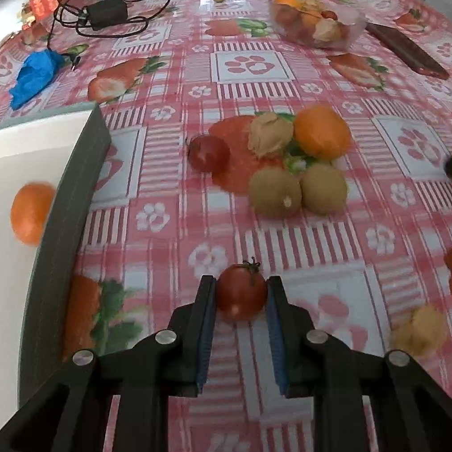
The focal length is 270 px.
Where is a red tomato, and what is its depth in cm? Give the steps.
Position in the image: (242, 283)
Endpoints: (232, 265), (249, 319)
Size in pixels = sqrt((249 - 232)^2 + (319 - 265)^2) = 57 px
True size: about 2.4 cm
Distance = focal length * true size / size in pixels = 270 * 2.4 / 57 = 11.4 cm
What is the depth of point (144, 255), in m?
0.14
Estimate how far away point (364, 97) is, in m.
0.22
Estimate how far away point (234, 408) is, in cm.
9.8
